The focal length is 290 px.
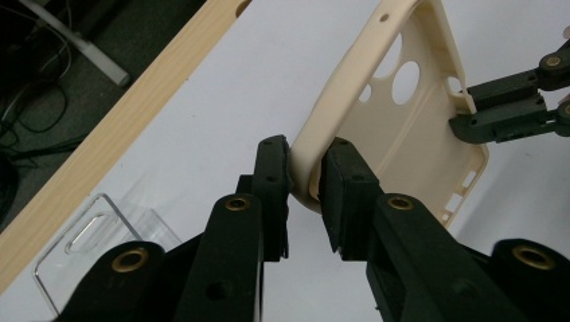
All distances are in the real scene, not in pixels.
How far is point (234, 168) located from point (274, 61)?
5.78 inches

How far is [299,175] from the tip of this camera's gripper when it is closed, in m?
0.016

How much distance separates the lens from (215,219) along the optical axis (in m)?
0.069

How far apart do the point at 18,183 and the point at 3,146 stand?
244mm

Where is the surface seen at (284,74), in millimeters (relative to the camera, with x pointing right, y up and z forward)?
(0, 108, 361)

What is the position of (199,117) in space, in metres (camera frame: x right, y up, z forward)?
(-0.108, 0.056, 0.371)

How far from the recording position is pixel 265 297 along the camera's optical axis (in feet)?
0.930

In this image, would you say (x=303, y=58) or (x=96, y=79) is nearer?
(x=303, y=58)

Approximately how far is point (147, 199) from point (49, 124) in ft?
4.529

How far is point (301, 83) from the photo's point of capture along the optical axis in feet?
1.149

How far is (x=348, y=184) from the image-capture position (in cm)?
7.7

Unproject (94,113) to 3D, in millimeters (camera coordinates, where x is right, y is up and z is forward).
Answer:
(-854, 216, 1302)

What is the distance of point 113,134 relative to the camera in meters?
0.422

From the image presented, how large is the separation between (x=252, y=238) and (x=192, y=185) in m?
0.297

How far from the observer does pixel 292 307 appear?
27.5cm

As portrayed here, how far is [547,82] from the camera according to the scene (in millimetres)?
144

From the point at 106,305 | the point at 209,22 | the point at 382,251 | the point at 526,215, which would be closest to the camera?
the point at 106,305

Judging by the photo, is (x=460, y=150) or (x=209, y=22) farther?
(x=209, y=22)

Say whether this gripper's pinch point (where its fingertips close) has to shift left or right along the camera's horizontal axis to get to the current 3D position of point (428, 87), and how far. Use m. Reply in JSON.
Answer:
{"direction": "right", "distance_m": 0.055}

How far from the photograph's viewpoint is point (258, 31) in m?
0.391

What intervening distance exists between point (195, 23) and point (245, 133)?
0.765 feet

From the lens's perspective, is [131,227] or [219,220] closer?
[219,220]

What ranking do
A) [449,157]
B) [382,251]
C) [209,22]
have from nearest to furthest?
1. [382,251]
2. [449,157]
3. [209,22]

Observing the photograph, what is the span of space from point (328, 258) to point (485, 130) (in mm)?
182

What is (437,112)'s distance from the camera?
0.148 metres

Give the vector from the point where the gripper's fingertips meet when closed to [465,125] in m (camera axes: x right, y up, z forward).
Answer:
(0.086, 0.021, 0.042)

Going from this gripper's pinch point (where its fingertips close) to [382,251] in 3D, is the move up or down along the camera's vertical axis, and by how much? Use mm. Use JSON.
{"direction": "down", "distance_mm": 20}
